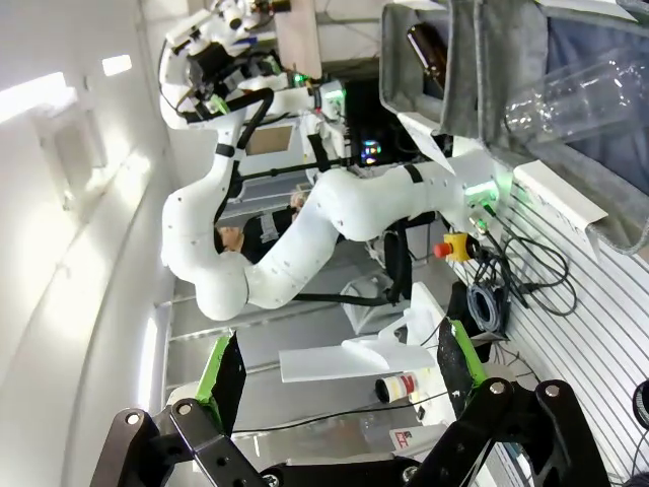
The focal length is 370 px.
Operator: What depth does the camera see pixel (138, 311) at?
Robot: ~295.5cm
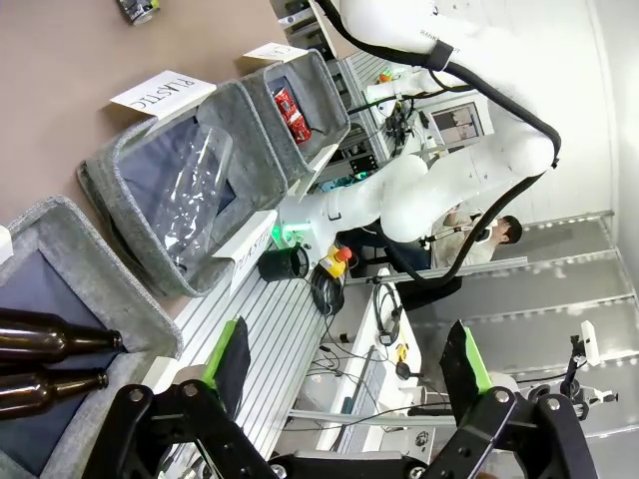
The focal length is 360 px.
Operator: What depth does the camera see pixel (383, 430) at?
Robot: ~111.7cm
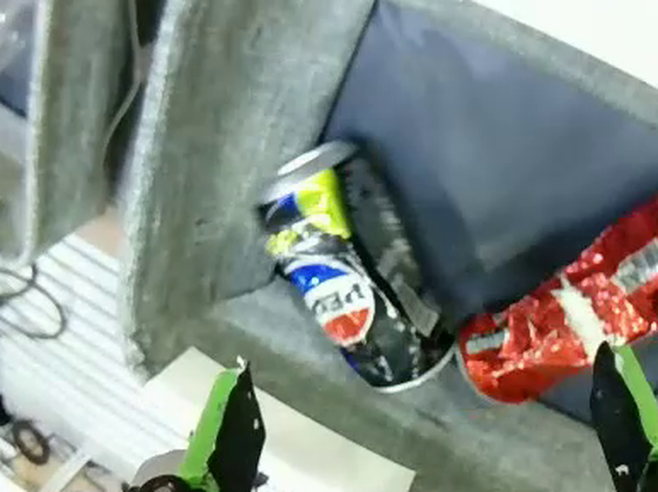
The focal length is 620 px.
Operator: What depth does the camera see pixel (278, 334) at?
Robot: ~33.7cm
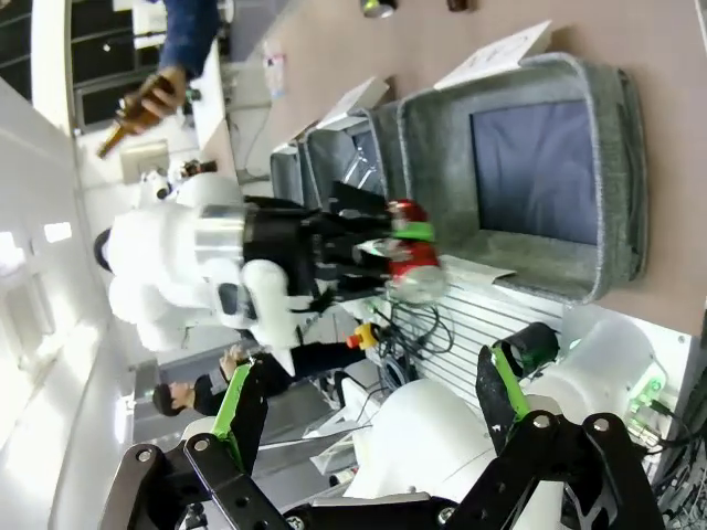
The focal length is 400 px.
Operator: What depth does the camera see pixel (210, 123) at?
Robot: ~228.4cm
